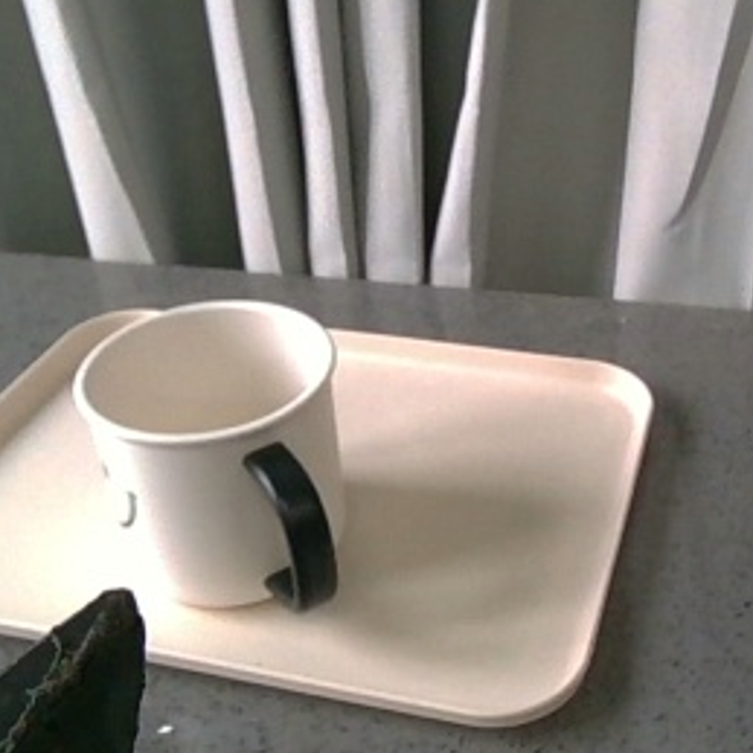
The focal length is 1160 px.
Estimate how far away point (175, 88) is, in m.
0.656
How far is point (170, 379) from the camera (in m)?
0.449
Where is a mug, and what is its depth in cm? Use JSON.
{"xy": [202, 399], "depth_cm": 46.0}
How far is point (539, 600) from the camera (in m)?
0.446
